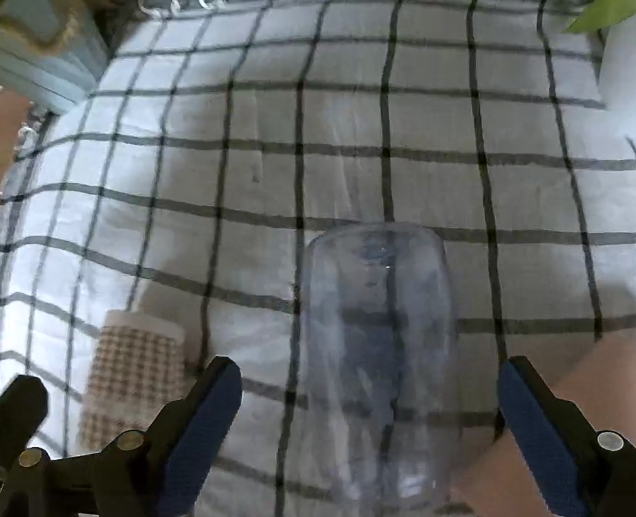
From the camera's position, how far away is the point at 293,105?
0.263 metres

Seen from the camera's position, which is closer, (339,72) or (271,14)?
(339,72)

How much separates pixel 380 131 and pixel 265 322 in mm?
141

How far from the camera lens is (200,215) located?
254 mm

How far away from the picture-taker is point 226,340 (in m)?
0.223

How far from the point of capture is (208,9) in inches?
13.00

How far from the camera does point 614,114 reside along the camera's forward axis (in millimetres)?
206

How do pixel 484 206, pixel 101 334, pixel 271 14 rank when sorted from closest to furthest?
1. pixel 101 334
2. pixel 484 206
3. pixel 271 14

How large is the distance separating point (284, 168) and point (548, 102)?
7.56 inches

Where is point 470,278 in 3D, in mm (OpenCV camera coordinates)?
(84, 11, 204)

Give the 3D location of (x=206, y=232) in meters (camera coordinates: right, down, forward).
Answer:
(-0.074, -0.017, 0.248)

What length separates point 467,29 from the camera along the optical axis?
10.07 inches

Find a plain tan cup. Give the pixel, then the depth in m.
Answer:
(618, 392), 0.122 m

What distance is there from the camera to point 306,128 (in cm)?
25.5

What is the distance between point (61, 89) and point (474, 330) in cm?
42.8

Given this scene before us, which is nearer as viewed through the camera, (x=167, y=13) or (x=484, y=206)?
(x=484, y=206)

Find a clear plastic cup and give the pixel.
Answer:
[377,367]

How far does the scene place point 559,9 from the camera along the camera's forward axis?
24.0 cm

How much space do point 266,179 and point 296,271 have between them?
6.8cm
